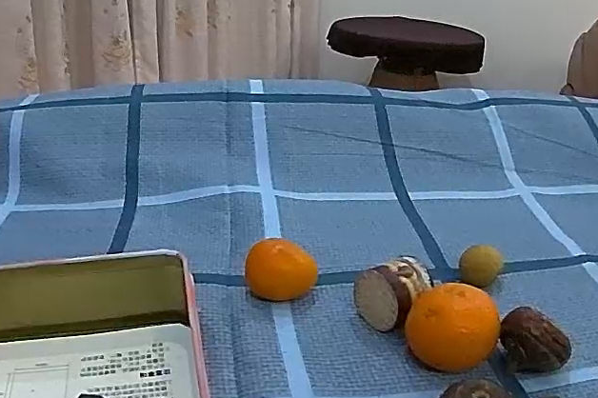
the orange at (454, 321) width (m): 0.045
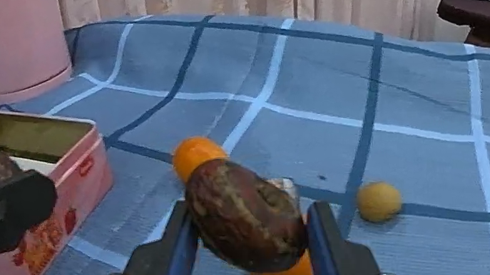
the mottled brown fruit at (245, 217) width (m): 0.026
